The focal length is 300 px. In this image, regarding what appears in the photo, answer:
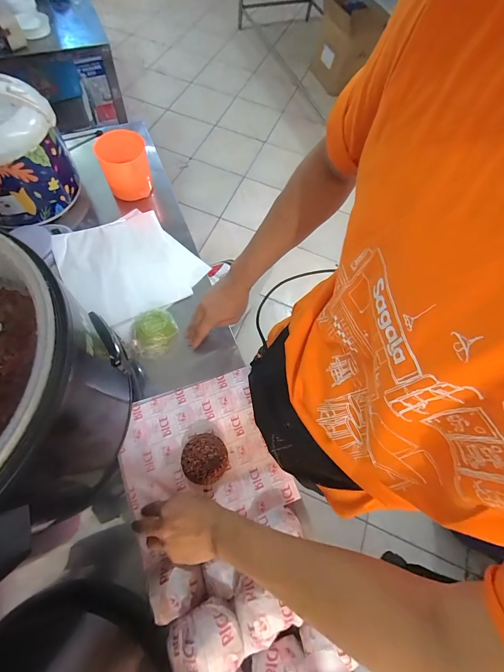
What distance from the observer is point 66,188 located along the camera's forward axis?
672 mm

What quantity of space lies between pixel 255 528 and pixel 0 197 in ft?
2.532

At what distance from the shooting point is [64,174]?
2.120 feet

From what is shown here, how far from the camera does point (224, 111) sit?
212.9 cm

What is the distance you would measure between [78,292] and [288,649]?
0.705m

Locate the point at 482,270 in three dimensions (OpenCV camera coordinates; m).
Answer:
(0.138, -0.040, 0.189)

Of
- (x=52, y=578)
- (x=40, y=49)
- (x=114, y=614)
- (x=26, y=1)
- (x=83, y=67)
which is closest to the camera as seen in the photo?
(x=114, y=614)

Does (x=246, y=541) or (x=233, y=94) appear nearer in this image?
(x=246, y=541)

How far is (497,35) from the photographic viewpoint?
0.537 feet

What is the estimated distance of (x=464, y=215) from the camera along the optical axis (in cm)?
19.3

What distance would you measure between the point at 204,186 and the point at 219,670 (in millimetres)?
2108

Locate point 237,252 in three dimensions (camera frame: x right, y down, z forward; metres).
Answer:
(-0.096, -0.520, 1.827)

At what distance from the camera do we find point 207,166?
1.991 m

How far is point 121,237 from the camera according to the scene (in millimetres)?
711

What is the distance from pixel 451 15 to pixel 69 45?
1.504 m

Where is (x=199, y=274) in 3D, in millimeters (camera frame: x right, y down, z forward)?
(-127, -149, 708)

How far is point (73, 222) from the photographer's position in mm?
743

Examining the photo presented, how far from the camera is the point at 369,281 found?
0.291m

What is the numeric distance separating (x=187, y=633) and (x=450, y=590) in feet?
1.030

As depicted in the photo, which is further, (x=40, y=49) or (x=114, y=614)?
(x=40, y=49)

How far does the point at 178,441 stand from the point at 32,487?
24.0 cm

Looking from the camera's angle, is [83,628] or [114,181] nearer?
[83,628]

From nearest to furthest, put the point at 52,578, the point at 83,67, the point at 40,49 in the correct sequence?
1. the point at 52,578
2. the point at 40,49
3. the point at 83,67
